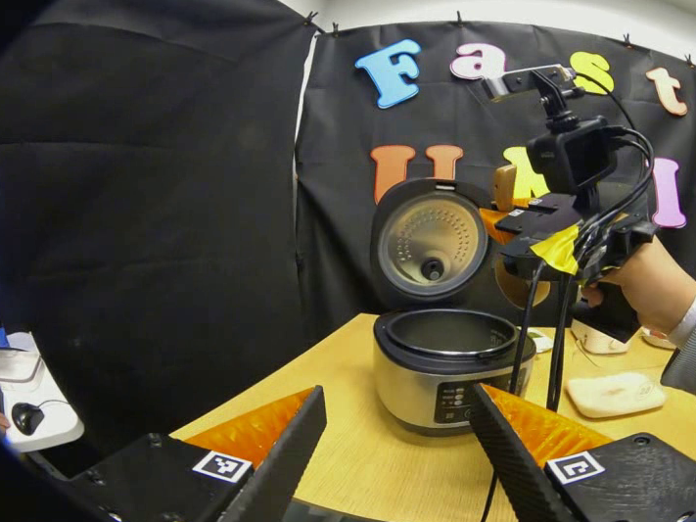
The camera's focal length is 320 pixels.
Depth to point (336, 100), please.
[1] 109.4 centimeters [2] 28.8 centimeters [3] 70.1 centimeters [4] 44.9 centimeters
[1]
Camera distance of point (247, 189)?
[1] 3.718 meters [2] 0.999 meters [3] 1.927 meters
[2]
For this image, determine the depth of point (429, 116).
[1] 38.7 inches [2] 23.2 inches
[1]
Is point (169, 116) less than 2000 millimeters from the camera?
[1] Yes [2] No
[1]
